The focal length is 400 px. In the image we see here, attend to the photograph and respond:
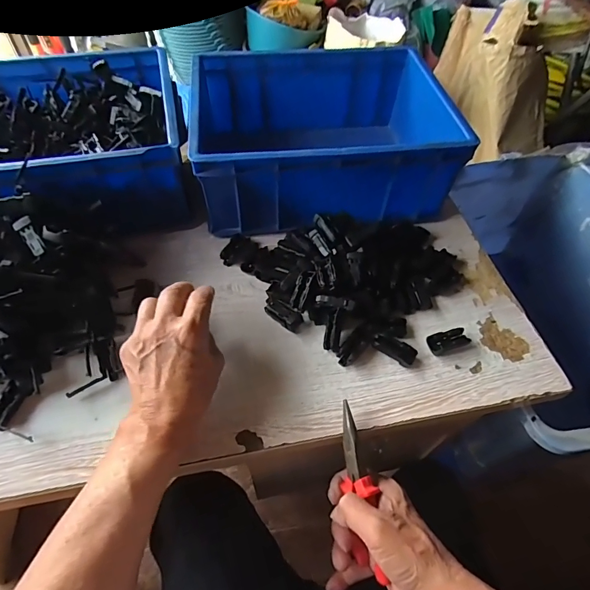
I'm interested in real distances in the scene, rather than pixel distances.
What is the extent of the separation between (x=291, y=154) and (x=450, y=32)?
1.679 m

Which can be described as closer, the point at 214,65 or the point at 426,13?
the point at 214,65

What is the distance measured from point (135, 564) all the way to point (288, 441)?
154mm

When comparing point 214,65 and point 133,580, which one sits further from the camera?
point 214,65

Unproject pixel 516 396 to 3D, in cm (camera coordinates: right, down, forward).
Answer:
(23.0, 10.5, 41.2)

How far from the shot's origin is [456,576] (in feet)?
1.003

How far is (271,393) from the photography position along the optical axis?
1.332 ft

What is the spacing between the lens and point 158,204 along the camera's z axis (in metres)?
0.500

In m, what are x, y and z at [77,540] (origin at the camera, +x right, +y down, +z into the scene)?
(-0.154, 0.174, 0.281)

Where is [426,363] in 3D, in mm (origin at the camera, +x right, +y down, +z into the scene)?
(144, 74, 433)

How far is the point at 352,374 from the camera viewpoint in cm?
42.4

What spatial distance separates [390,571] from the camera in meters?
0.312

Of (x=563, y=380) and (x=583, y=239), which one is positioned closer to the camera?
(x=563, y=380)

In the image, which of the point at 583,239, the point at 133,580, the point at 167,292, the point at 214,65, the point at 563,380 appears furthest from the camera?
the point at 583,239

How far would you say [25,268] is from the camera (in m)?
0.382

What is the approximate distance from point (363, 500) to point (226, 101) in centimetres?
57.8

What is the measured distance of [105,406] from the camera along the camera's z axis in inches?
15.67

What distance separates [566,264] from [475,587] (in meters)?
0.696

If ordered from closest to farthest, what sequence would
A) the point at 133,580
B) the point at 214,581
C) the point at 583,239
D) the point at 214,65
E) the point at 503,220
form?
1. the point at 133,580
2. the point at 214,581
3. the point at 214,65
4. the point at 583,239
5. the point at 503,220

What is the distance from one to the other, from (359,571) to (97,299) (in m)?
0.393

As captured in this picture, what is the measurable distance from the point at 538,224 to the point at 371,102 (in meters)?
0.452

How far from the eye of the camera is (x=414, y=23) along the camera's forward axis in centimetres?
197.1

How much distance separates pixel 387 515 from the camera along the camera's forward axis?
0.329 metres
